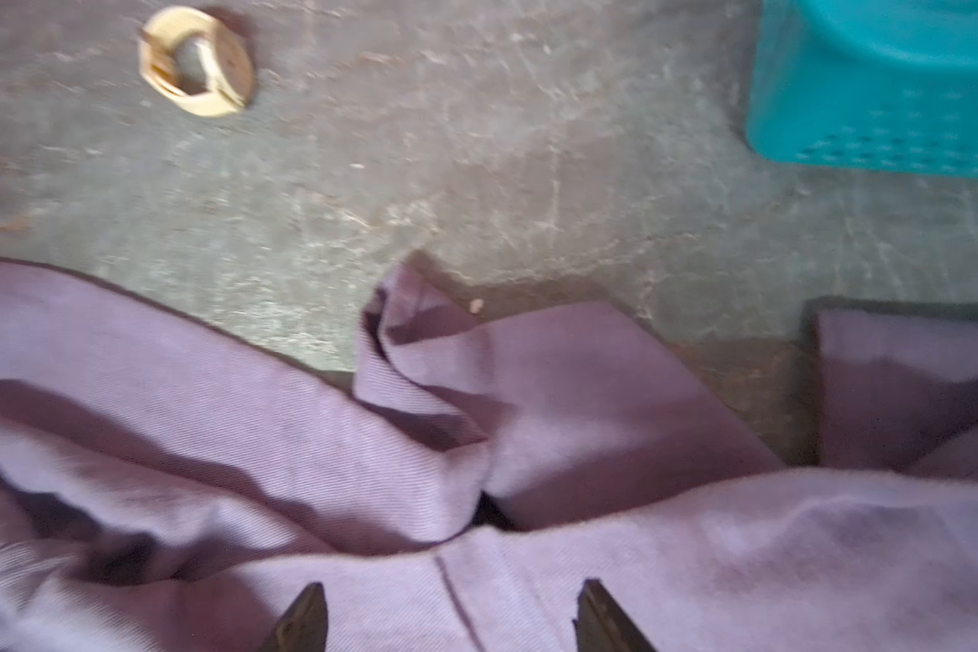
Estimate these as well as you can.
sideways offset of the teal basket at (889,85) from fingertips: right 13.2 cm
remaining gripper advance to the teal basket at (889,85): 8.4 cm
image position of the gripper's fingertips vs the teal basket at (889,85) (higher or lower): lower
